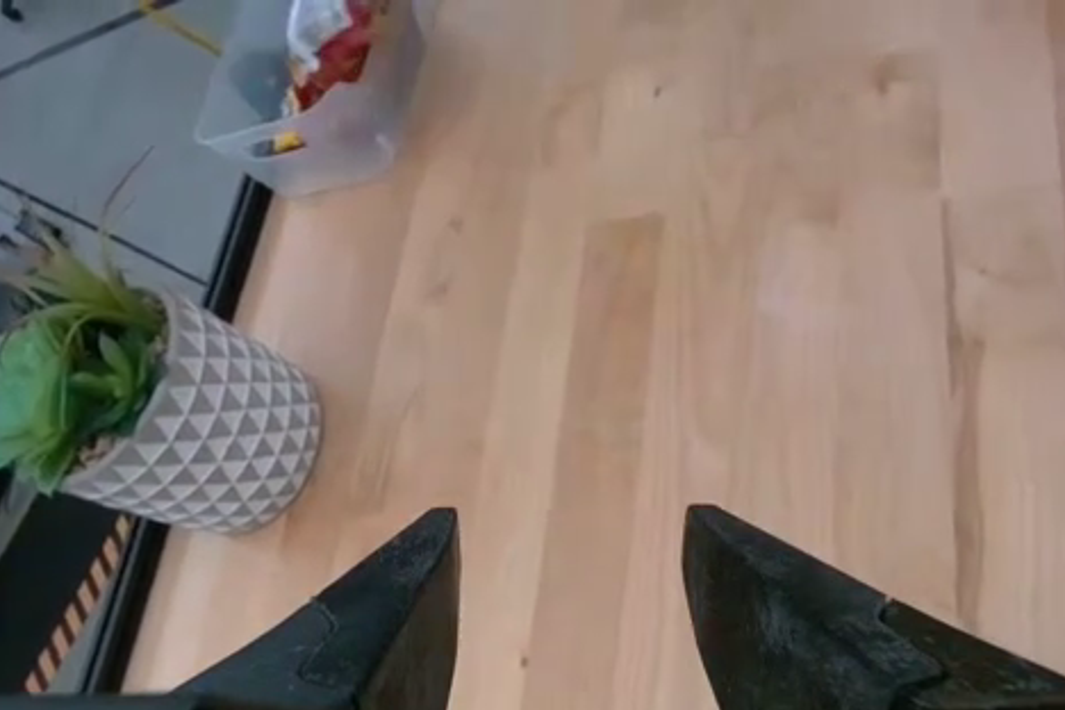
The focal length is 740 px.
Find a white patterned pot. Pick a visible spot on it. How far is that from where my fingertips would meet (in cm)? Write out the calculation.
Where the fingertips would meet: at (576, 545), depth ~ 11.0 cm
White patterned pot: at (208, 469), depth ~ 42.0 cm
Forward = object depth - fingertip depth = 42.0 - 11.0 = 31.0 cm
Right of the fingertips ~ -18.1 cm
Down from the fingertips ~ 1.1 cm
Total distance = sqrt(forward**2 + right**2 + down**2) = sqrt(31.0**2 + (-18.1)**2 + 1.1**2) = 35.9 cm
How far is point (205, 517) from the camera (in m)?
0.45
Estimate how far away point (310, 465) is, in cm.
48.4
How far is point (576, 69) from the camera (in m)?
0.50
